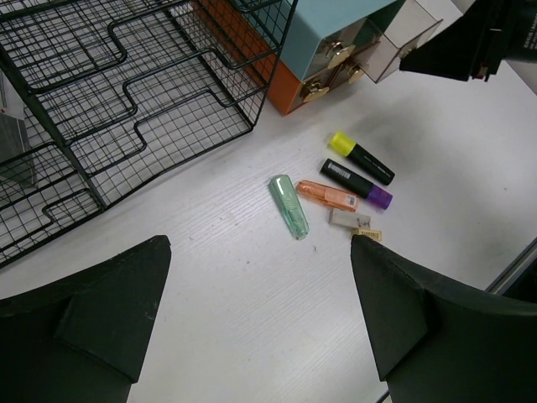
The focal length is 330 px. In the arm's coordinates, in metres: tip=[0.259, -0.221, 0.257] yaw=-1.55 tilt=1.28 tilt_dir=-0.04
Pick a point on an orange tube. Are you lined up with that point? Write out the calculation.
Orange tube: at (329, 196)
Going straight down, the gripper lands at: (221, 299)
Gap right in the image ≈ 0.133 m
Gap up in the image ≈ 0.132 m
Image right, in the arm's axes = (cos(yaw), sin(yaw)) = (cos(-1.55), sin(-1.55)) = (0.021, -1.000)
Image up, in the arm's axes = (-sin(yaw), cos(yaw)) = (1.000, 0.021)
Move = gap right × image right + gap up × image up = 0.133 × (0.021, -1.000) + 0.132 × (1.000, 0.021) = (0.135, -0.130) m
New position = tip + move = (0.259, -0.221) + (0.135, -0.130) = (0.394, -0.351) m
Distance to move = √(0.135² + (-0.130)²) = 0.187 m
Lined up (within 0.02 m)? 0.187 ≥ 0.02, so no
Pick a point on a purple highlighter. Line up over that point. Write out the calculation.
Purple highlighter: at (351, 180)
Going straight down, the gripper lands at: (221, 299)
Gap right in the image ≈ 0.165 m
Gap up in the image ≈ 0.158 m
Image right, in the arm's axes = (cos(yaw), sin(yaw)) = (cos(-1.55), sin(-1.55)) = (0.021, -1.000)
Image up, in the arm's axes = (-sin(yaw), cos(yaw)) = (1.000, 0.021)
Move = gap right × image right + gap up × image up = 0.165 × (0.021, -1.000) + 0.158 × (1.000, 0.021) = (0.161, -0.162) m
New position = tip + move = (0.259, -0.221) + (0.161, -0.162) = (0.420, -0.383) m
Distance to move = √(0.161² + (-0.162)²) = 0.228 m
Lined up before the move (within 0.02 m)? 0.228 ≥ 0.02, so no
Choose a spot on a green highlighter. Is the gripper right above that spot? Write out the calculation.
Green highlighter: at (282, 189)
Going straight down, the gripper lands at: (221, 299)
Gap right in the image ≈ 0.069 m
Gap up in the image ≈ 0.137 m
Image right, in the arm's axes = (cos(yaw), sin(yaw)) = (cos(-1.55), sin(-1.55)) = (0.021, -1.000)
Image up, in the arm's axes = (-sin(yaw), cos(yaw)) = (1.000, 0.021)
Move = gap right × image right + gap up × image up = 0.069 × (0.021, -1.000) + 0.137 × (1.000, 0.021) = (0.138, -0.066) m
New position = tip + move = (0.259, -0.221) + (0.138, -0.066) = (0.397, -0.287) m
Distance to move = √(0.138² + (-0.066)²) = 0.153 m
Lined up (within 0.02 m)? 0.153 ≥ 0.02, so no
